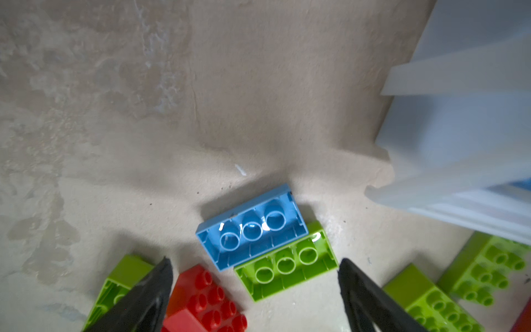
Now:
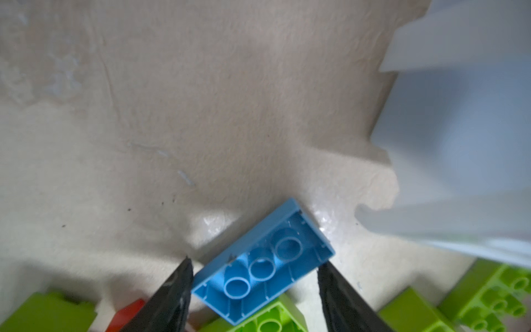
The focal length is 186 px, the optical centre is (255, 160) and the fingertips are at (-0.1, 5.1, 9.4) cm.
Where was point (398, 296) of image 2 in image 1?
[402, 271]
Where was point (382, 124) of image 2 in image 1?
[383, 131]
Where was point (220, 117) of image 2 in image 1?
[267, 126]
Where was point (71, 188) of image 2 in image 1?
[160, 176]
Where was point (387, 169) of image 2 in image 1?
[389, 165]
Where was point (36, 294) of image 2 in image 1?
[124, 256]
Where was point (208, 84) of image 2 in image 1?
[260, 104]
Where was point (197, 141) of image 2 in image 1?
[250, 143]
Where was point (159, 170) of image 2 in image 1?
[222, 164]
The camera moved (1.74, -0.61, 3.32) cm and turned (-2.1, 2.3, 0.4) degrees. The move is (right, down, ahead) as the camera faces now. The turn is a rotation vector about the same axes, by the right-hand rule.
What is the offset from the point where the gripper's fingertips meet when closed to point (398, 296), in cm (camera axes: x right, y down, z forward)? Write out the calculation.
Same point in image 1: (402, 271)
Lens distortion: small
Without the rotation = (402, 271) rotated by (2.1, -2.3, -0.4) degrees = (388, 258)
Parallax in y = 258 - 296 = -38 px
Pixels from centre = 258 - 160 = 98 px
Depth = (focal length * move down - pixels from centre * move ahead) / parallax = (186 * (-0.61) - 98 * 3.32) / (-38) = (-113.46 - 325.36) / (-38) = -438.82 / (-38) = 11.5 cm
Right of the camera ≈ 8.9 cm
Down from the camera ≈ 7.9 cm
From the fingertips = (right, down, depth) - fingertips = (8.9, 7.9, 11.5) - (-0.1, 5.1, 9.4) = (9.0, 2.8, 2.1) cm
If I closed now, would that point be between the fingertips? no
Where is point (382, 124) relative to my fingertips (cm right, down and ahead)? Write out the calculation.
Same point in image 1: (383, 131)
Lens distortion: small
Without the rotation = (383, 131) rotated by (2.1, -2.3, -0.4) degrees = (373, 124)
Parallax in x = 373 - 382 = -9 px, too small to triangulate
Estimated depth ≈ 7.7 cm
Right of the camera = (x - centre x) * depth / focal length = (382 - 255) * 7.7 / 186 = 5.3 cm
Down from the camera = (y - centre y) * depth / focal length = (124 - 160) * 7.7 / 186 = -1.5 cm
From the fingertips = (right, down, depth) - fingertips = (5.3, -1.5, 7.7) - (-0.1, 5.1, 9.4) = (5.4, -6.6, -1.7) cm
If I closed now, would that point be between the fingertips? no
